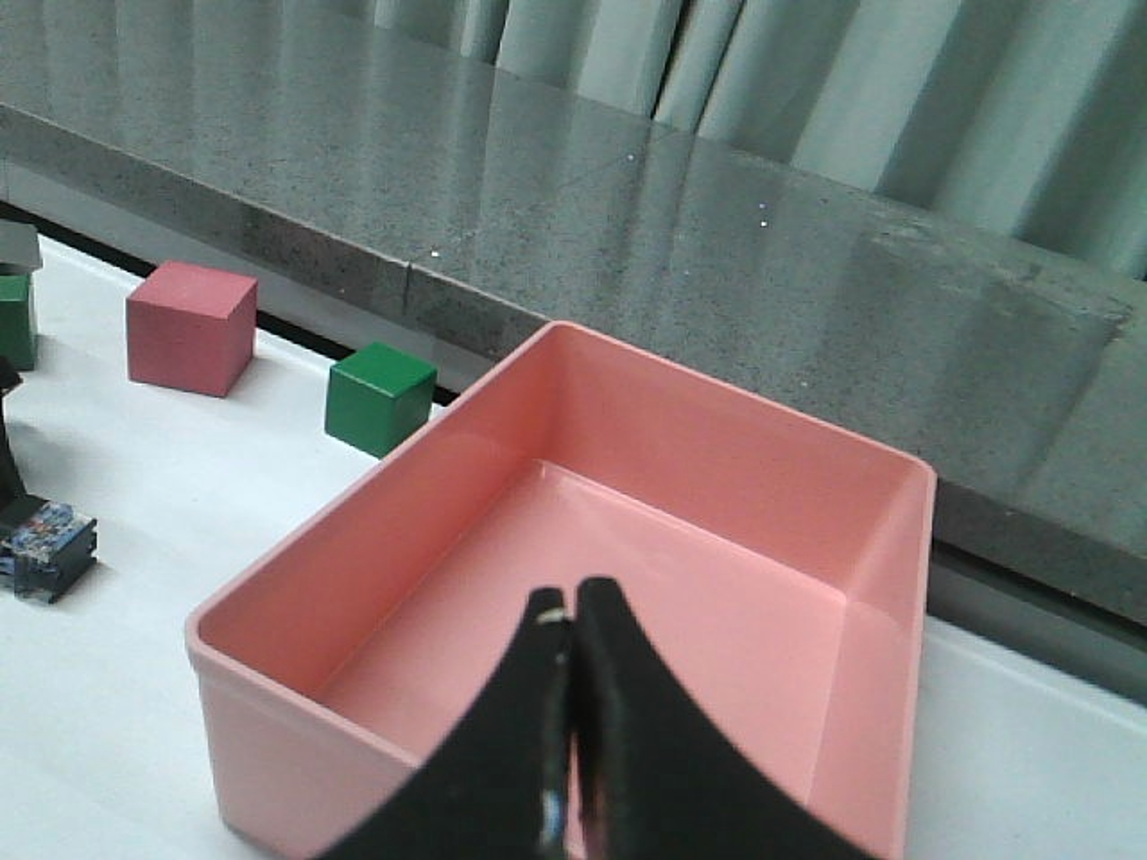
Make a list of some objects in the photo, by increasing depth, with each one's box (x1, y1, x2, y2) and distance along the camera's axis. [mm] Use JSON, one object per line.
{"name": "green cube", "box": [324, 342, 437, 457], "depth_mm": 534}
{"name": "red cube", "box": [127, 262, 256, 398], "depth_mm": 546}
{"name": "pink plastic bin", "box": [188, 322, 936, 858], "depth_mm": 549}

